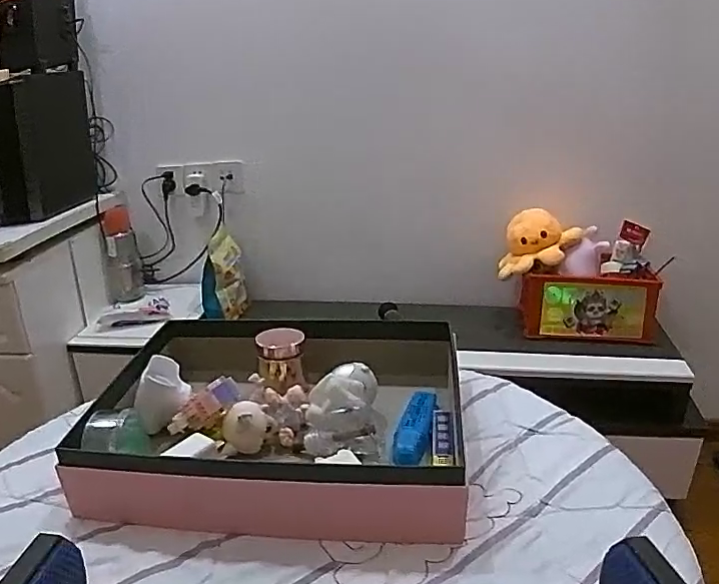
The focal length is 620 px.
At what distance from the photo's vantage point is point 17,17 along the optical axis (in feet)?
4.02

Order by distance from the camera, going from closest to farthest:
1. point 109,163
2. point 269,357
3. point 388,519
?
point 388,519 → point 269,357 → point 109,163

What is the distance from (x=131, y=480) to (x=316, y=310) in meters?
1.21

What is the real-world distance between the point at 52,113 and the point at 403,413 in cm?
128.8

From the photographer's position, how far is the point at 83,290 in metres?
1.45

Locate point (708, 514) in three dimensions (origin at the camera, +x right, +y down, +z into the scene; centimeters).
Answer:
(88.0, 52.6, 129.4)

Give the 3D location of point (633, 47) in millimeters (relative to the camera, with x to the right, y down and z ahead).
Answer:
(670, -618, 1337)

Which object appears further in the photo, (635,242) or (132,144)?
(132,144)

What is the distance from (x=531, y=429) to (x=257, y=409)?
21.8cm

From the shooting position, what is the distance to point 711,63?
130.8 centimetres

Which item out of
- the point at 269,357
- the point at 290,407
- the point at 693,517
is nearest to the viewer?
the point at 290,407

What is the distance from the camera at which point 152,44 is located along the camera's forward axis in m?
1.50

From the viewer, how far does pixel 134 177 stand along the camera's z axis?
5.331 ft

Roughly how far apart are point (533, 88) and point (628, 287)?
20.70 inches

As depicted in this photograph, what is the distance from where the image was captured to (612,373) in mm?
1220

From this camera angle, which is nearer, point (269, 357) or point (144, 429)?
point (144, 429)

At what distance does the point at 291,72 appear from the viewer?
148.3 cm

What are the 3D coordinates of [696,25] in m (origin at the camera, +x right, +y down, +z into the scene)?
(0.839, -0.692, 1.285)

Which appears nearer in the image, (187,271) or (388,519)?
(388,519)

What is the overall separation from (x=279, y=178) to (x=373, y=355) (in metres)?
1.08

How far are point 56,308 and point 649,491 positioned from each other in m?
1.33

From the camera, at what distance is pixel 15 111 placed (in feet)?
4.09

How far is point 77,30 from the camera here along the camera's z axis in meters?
1.47
